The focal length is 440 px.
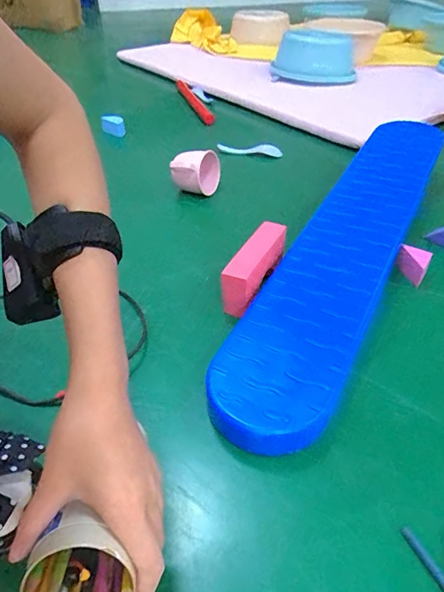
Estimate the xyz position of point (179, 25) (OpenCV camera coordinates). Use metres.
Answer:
(-0.177, -1.129, 1.829)

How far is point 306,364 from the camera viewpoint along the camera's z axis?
0.466m

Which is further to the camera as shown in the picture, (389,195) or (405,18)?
(405,18)

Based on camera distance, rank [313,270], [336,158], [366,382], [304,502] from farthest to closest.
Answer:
[336,158]
[313,270]
[366,382]
[304,502]

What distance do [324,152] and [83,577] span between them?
3.544 ft

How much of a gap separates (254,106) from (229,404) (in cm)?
110.6

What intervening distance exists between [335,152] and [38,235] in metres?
0.975

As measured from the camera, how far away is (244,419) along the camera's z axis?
0.421 metres

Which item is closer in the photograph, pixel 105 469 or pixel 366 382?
pixel 105 469

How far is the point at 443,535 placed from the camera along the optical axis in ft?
1.213

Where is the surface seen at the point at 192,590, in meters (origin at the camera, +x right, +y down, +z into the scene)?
(-0.024, 0.235, 0.345)

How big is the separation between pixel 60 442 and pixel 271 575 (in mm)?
215

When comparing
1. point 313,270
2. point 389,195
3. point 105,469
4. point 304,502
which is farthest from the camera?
point 389,195

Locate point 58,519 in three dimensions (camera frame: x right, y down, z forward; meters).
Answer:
(-0.098, 0.135, 0.261)

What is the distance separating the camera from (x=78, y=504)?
0.870 feet

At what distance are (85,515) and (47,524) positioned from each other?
0.075ft

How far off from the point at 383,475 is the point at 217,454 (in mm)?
162

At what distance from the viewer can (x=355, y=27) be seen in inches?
60.04

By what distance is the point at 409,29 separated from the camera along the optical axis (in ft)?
5.975

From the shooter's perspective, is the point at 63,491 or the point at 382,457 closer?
the point at 63,491

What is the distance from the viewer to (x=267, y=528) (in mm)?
380

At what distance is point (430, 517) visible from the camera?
383 mm

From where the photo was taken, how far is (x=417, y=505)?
393mm
